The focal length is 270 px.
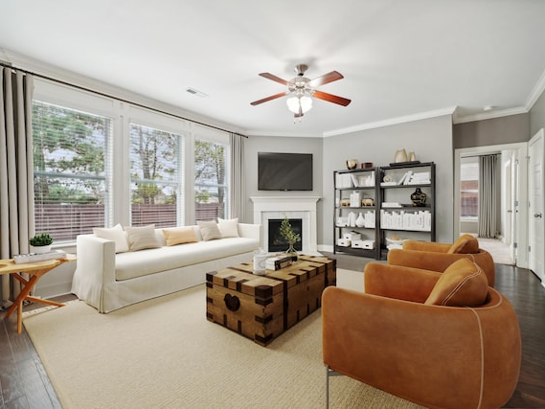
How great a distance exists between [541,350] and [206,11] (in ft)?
11.8

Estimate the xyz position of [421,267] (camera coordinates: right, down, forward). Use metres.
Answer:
(1.33, 0.56, 2.38)

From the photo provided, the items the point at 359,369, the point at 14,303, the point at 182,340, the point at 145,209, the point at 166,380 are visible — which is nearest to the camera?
the point at 359,369

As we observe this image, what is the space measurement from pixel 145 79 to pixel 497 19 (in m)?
3.66

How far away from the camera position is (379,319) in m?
1.17

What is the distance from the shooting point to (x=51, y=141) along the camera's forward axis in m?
3.12

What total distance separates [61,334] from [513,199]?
21.1ft

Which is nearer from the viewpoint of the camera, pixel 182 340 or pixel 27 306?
pixel 182 340

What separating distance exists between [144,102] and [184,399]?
12.6ft

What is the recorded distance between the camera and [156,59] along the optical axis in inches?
114

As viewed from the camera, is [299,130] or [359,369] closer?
[359,369]

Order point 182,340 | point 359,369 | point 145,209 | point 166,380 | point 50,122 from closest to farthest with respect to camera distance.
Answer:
point 359,369, point 166,380, point 182,340, point 50,122, point 145,209

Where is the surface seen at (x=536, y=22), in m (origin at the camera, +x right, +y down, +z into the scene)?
(2.23, -1.53, 2.26)

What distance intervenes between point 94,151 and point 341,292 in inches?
142

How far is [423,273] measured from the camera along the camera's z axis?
1.83m

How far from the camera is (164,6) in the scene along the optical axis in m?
2.10

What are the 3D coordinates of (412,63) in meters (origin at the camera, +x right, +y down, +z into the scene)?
(1.53, -1.54, 2.93)

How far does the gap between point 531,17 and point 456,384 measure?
289 cm

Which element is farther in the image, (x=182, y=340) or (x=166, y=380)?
(x=182, y=340)

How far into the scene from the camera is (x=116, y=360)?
70.1 inches

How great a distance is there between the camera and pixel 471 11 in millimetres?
2139

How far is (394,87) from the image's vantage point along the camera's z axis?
3555mm

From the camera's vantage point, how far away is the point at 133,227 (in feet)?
11.5
